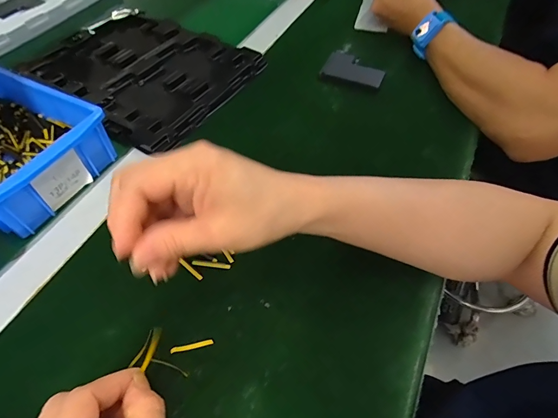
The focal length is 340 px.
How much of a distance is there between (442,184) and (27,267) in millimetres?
363

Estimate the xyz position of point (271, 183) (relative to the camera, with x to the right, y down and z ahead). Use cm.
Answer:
(-0.5, -1.6, 21.2)

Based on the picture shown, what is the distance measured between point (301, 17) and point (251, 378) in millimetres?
548

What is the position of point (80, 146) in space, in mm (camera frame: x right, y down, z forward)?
(-191, -60, 328)

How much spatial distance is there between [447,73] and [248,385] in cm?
42.6

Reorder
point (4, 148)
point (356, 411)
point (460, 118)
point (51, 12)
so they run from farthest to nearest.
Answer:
point (51, 12) → point (460, 118) → point (4, 148) → point (356, 411)

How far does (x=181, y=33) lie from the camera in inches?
20.09

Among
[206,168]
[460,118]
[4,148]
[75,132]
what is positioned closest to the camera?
[206,168]

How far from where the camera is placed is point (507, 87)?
35.5 centimetres

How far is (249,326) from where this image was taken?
270 millimetres

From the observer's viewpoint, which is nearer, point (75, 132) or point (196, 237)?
point (196, 237)

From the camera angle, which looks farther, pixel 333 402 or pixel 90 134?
pixel 90 134

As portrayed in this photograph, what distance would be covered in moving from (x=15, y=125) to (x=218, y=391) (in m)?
0.369

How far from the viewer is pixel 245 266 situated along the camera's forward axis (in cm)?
29.7

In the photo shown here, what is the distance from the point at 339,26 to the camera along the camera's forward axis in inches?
22.31

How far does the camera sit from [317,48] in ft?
1.684

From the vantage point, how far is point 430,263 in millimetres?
280

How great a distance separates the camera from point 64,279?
294 millimetres

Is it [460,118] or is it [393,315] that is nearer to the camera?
[393,315]

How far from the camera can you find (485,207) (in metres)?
0.272

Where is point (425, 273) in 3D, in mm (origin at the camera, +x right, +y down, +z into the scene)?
(120, 53, 281)

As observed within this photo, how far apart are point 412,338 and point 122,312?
0.748 ft

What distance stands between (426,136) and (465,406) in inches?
11.32
